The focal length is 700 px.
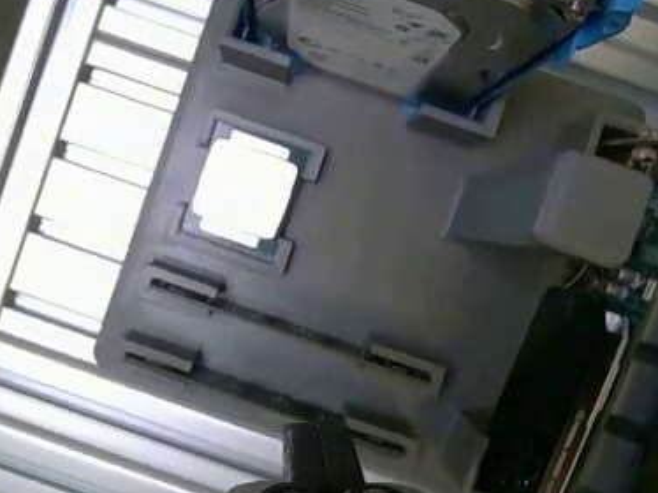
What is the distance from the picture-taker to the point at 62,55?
333 millimetres

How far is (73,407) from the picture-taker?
1.119 feet

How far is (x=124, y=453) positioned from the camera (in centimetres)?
34.3

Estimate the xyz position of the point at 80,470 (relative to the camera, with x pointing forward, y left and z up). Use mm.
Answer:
(341, 126, -114)

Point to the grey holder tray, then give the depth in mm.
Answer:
[409, 247], 340 mm

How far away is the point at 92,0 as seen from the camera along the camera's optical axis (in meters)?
0.333

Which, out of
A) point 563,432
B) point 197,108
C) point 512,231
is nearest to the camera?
point 512,231

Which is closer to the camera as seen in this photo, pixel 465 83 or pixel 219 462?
pixel 465 83

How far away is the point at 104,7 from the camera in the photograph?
0.335 m

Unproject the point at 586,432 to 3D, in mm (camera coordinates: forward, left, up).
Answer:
(275, -98, -71)

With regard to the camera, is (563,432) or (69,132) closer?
(563,432)

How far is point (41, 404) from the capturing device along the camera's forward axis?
0.339m

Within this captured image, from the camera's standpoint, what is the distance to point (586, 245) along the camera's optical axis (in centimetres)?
20.6

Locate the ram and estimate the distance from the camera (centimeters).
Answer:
(284, 328), 33.3 centimeters

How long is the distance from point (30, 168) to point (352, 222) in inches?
6.40

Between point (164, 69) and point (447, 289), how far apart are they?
17.6cm

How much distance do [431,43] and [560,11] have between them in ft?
0.179

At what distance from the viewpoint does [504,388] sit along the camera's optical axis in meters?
0.344

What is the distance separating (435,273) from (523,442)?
8.7cm
